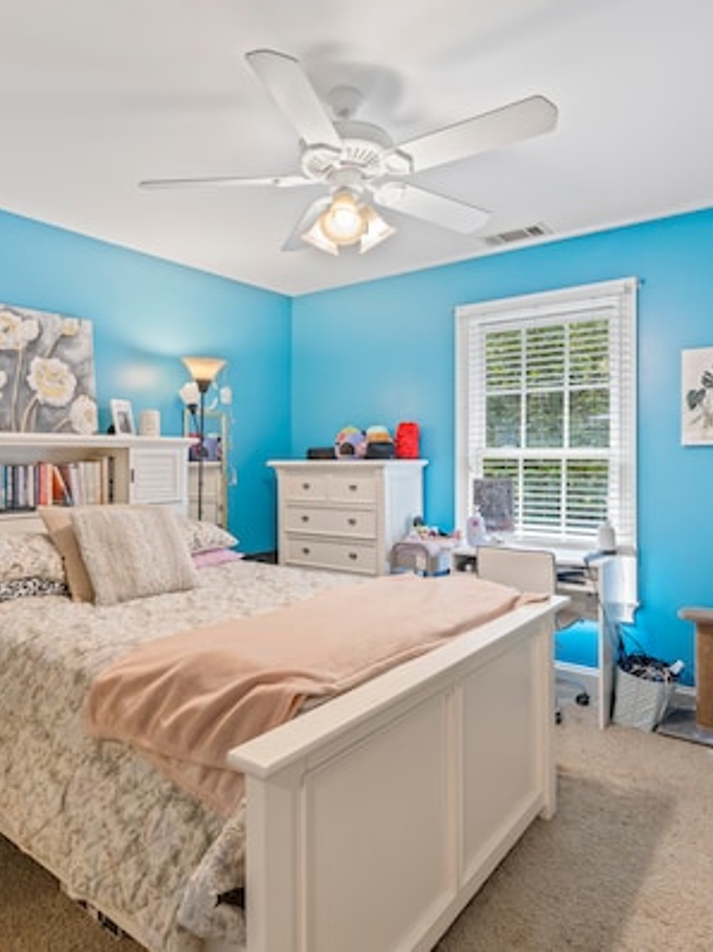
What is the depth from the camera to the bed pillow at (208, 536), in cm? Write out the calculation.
Opposite edges: (185, 539), (237, 539)
Real size across the line of sight: about 26.6 cm
Size in the image = 237 - 185 = 52 px
Focal length: about 640 px
Depth = focal length * real size / size in the image = 640 * 26.6 / 52 = 327.4 cm
